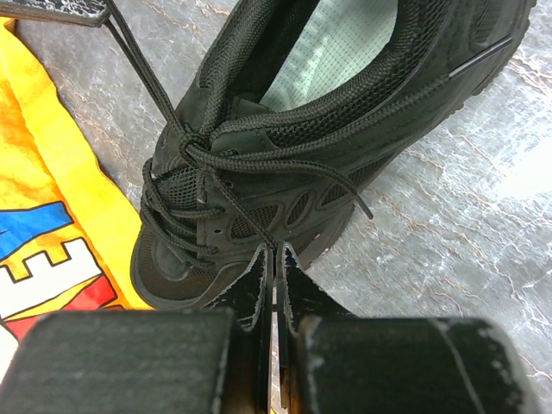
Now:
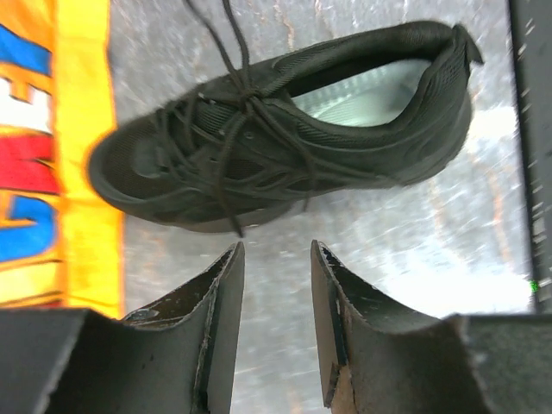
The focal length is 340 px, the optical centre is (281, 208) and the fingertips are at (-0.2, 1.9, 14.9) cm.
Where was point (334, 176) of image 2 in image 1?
[369, 158]
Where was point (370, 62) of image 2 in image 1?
out of view
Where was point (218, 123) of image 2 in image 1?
[191, 193]
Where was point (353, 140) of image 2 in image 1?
[355, 101]
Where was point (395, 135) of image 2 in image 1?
[411, 52]
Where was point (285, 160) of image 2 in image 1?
[291, 184]
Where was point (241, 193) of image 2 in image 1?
[278, 241]
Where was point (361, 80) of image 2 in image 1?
[326, 8]
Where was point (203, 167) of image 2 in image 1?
[218, 243]
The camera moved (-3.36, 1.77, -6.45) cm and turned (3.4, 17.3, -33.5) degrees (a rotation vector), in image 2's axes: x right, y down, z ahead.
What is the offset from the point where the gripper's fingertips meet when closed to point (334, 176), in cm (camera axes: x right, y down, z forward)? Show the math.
In image 1: (369, 158)
Lens distortion: small
Corrected for the turn = (369, 158) rotated by (-3.4, -17.3, 33.5) degrees = (277, 205)
Shift in x = 277 − 334 = -57 px
Pixels from centre = 277 − 281 = -4 px
Depth = (focal length × move right − pixels from centre × move ahead) / shift = (340 × (-3.36) − (-4) × (-6.45)) / (-57) = (-1142.4 − 25.8) / (-57) = -1168.2 / (-57) = 20.5 cm
Right of the camera = (x − centre x) × depth / focal length = (334 − 281) × 20.5 / 340 = 3.2 cm
Down from the camera = (y − centre y) × depth / focal length = (176 − 208) × 20.5 / 340 = -1.9 cm
From the fingertips = (right, down, depth) − fingertips = (3.2, -1.9, 20.5) − (-0.2, 1.9, 14.9) = (3.4, -3.8, 5.6) cm
Between the fingers? no
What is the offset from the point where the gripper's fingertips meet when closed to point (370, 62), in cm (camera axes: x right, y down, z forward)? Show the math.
In image 1: out of view, so can't triangulate
Depth ≈ 20.5 cm
Right of the camera = (x − centre x) × depth / focal length = (370 − 281) × 20.5 / 340 = 5.4 cm
Down from the camera = (y − centre y) × depth / focal length = (62 − 208) × 20.5 / 340 = -8.8 cm
From the fingertips = (right, down, depth) − fingertips = (5.4, -8.8, 20.5) − (-0.2, 1.9, 14.9) = (5.6, -10.7, 5.6) cm
Between the fingers? no
